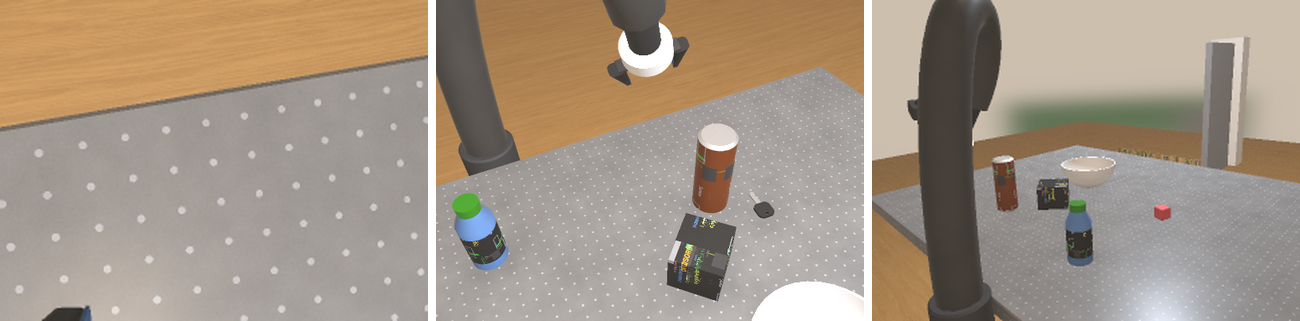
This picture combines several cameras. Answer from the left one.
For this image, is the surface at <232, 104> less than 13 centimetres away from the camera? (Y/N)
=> N
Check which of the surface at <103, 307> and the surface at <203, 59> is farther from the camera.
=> the surface at <203, 59>
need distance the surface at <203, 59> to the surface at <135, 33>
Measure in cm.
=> 10.7 centimetres
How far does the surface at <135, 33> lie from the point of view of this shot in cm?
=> 96.3 centimetres
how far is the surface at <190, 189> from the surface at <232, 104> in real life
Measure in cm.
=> 3.9 centimetres
